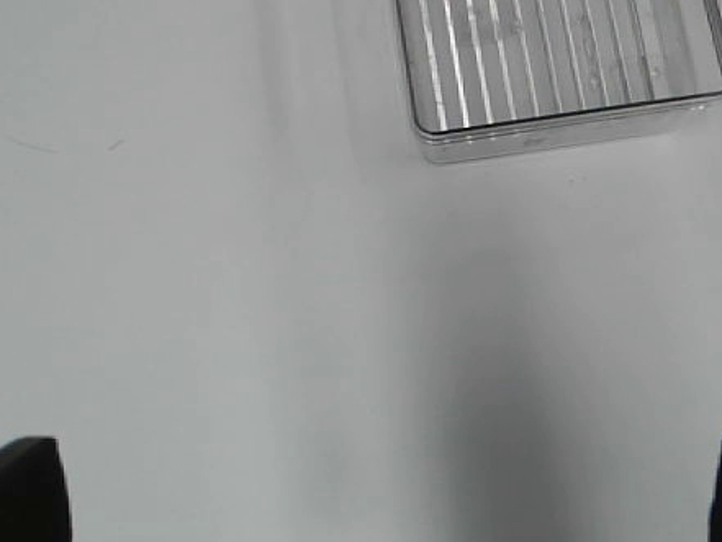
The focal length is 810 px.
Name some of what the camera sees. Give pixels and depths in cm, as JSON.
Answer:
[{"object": "empty tray", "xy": [559, 35], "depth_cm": 39.4}]

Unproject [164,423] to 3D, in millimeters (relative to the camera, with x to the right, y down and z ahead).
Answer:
(-88, 68, 366)

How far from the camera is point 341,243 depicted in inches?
14.96

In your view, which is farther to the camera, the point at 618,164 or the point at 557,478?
the point at 618,164

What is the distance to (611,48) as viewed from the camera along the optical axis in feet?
1.279

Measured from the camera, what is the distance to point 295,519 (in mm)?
351

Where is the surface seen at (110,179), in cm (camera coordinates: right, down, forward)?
(-12.0, -4.4, 39.4)

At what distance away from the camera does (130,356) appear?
0.374 m

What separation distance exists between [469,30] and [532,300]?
0.452ft

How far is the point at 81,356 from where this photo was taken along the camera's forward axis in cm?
37.6

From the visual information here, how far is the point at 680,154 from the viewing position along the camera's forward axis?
1.243 ft

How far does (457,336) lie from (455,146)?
0.089 m

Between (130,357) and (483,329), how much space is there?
0.531ft

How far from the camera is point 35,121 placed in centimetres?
40.3

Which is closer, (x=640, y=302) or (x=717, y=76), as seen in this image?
(x=717, y=76)

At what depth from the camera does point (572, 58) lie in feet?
1.282

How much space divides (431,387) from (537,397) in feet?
0.156

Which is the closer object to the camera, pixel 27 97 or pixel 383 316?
pixel 383 316
